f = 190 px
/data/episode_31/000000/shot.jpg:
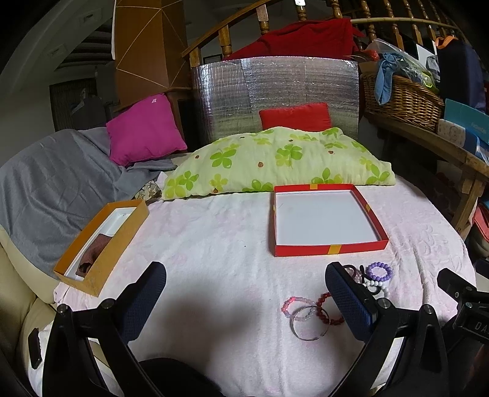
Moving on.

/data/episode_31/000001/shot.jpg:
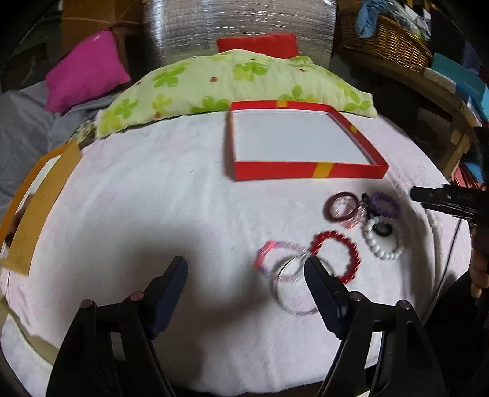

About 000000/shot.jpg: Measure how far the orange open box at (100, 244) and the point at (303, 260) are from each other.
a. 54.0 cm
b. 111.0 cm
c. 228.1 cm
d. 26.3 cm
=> a
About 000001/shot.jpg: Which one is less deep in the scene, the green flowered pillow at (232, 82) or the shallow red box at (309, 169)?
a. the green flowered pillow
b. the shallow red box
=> b
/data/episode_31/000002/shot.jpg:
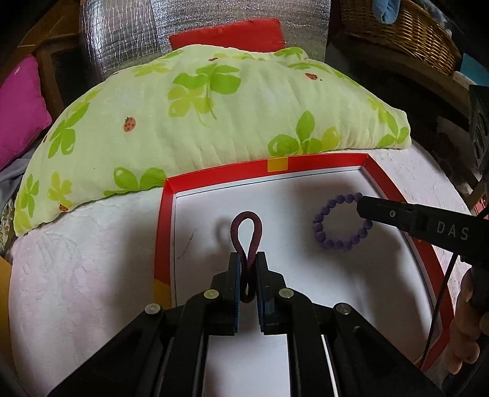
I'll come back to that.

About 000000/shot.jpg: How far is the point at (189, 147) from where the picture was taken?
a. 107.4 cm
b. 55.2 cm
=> a
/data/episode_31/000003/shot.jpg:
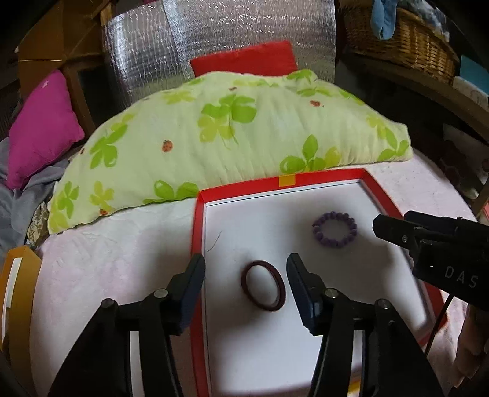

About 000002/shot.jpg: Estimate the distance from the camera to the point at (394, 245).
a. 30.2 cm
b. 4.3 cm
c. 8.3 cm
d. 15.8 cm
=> d
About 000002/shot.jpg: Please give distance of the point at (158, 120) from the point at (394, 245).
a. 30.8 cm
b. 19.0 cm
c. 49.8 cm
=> a
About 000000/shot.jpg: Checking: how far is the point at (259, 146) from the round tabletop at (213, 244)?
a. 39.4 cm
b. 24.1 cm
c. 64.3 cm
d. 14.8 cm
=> a
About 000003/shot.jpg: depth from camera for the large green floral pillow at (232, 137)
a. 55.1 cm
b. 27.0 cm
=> b
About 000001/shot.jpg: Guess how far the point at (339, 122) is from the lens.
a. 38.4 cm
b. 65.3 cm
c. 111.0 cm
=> a
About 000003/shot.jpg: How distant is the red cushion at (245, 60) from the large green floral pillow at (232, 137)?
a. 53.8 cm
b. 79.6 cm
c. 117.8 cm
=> a
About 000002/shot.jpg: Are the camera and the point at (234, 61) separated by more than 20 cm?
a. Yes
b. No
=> a
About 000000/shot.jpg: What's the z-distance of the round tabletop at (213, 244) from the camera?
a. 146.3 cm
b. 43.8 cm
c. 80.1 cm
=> b
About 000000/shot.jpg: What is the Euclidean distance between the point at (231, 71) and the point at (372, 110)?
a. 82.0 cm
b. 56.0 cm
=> a
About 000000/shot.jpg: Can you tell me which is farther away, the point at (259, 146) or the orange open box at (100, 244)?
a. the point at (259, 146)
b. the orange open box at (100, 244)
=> a
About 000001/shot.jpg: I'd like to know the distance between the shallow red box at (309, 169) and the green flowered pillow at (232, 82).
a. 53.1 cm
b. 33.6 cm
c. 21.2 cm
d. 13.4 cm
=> b
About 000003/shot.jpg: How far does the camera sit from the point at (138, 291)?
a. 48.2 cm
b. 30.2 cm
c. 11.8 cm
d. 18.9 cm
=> d
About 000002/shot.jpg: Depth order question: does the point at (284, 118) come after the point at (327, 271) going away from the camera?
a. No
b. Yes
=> b
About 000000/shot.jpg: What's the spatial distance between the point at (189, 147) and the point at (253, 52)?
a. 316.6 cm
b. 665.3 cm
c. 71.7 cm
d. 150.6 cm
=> c
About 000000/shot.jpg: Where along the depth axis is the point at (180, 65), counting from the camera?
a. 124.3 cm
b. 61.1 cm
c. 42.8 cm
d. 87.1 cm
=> d
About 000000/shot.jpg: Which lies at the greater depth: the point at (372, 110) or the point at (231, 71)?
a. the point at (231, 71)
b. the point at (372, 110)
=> a
